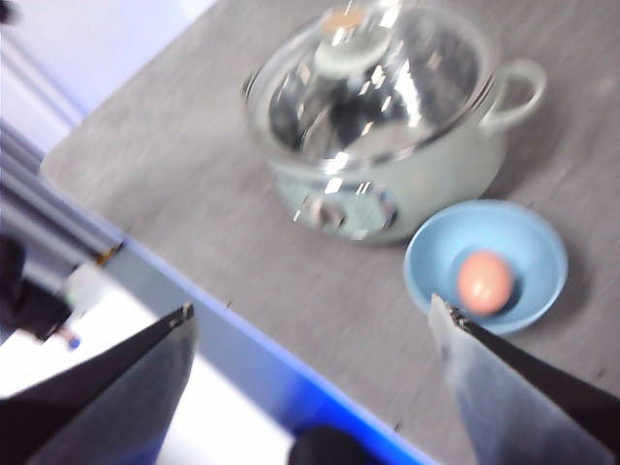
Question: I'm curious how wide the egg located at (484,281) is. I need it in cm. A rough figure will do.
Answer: 4 centimeters.

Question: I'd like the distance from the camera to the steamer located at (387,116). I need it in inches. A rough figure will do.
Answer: 20 inches.

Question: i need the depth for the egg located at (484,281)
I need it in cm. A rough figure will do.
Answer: 36 centimeters.

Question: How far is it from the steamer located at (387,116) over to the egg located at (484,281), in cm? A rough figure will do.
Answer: 23 centimeters.

